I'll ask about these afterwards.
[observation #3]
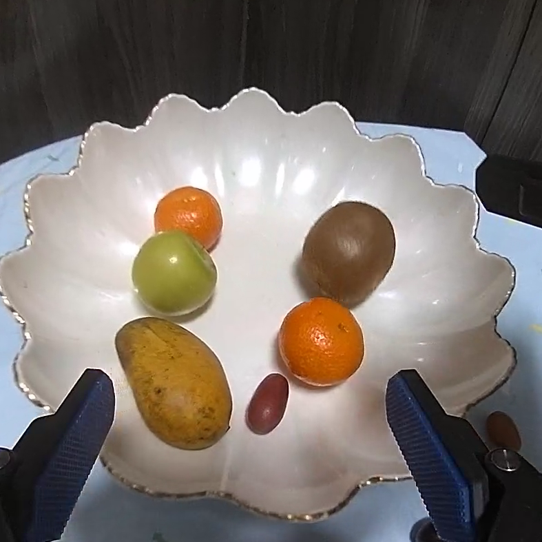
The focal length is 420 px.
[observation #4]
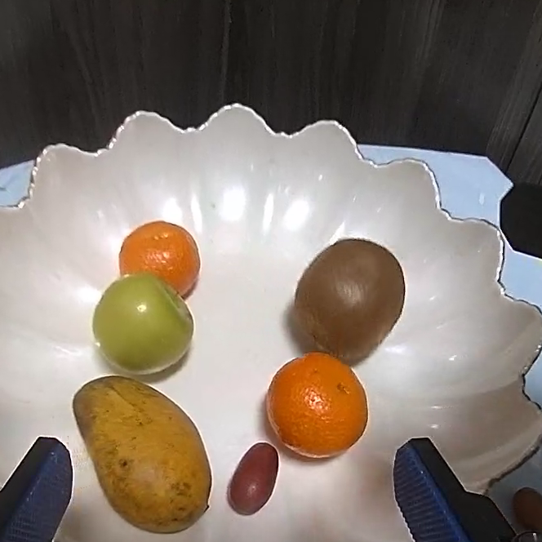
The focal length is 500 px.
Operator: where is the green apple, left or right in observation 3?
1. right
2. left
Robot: 2.
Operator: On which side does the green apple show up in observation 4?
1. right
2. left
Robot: 2.
